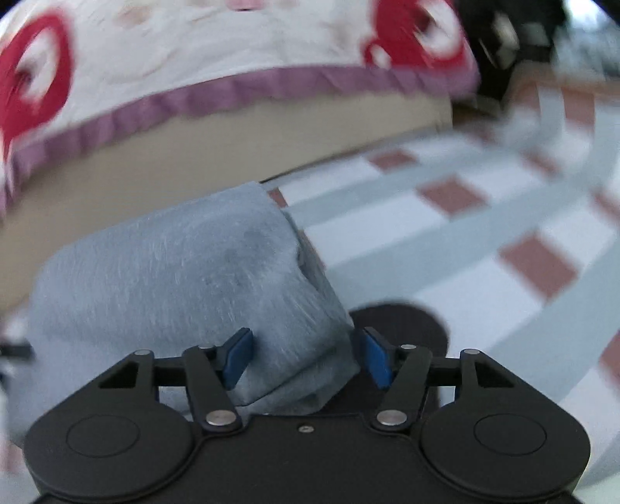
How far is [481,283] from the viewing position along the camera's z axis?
190 millimetres

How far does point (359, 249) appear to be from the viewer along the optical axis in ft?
0.836

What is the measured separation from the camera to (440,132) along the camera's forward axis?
1.415 feet

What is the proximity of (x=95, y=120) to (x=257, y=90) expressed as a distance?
0.225 meters

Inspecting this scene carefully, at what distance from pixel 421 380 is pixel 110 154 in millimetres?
432

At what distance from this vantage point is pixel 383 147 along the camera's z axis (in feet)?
1.368

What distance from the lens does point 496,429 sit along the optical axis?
45 mm

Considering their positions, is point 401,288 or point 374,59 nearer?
point 401,288

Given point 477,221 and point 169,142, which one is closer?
point 477,221

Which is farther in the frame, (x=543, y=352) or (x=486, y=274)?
(x=486, y=274)

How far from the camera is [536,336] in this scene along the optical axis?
0.143 metres

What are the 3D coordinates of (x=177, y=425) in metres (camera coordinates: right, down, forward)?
(-0.027, 0.034, 0.051)

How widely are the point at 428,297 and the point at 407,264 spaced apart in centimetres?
3.8

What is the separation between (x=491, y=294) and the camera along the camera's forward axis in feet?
0.593

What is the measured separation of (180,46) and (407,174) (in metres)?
0.336

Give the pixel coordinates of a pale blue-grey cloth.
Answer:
(185, 278)

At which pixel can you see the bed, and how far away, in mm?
(232, 136), 361 mm

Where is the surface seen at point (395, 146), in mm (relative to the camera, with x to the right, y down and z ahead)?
(144, -187, 415)

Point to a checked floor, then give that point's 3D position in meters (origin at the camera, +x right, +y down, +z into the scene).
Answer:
(464, 240), at (0.143, -0.022, 0.228)

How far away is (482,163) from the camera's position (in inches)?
12.68
